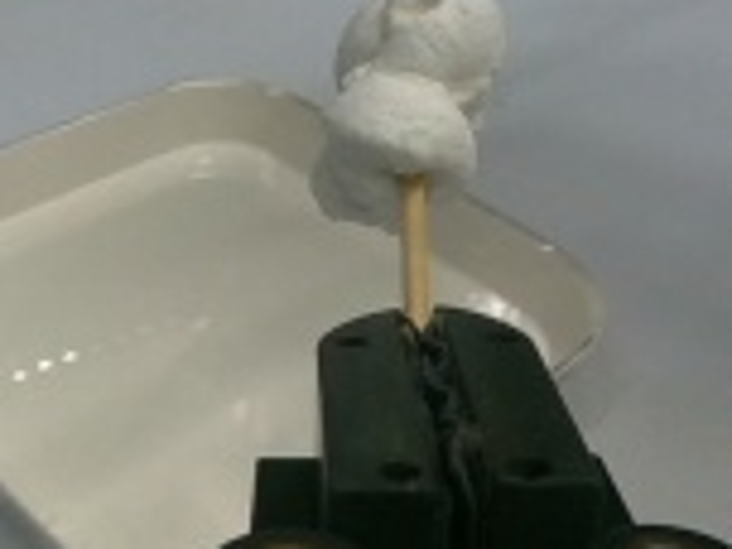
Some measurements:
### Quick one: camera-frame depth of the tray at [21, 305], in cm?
Approx. 25.8 cm

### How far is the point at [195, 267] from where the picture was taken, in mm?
Approx. 279 mm

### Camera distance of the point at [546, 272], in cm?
Approx. 27.3 cm

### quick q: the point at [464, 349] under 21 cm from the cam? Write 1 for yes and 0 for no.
1

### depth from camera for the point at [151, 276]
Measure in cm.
Approx. 27.3 cm

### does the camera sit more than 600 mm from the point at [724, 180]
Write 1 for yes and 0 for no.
0

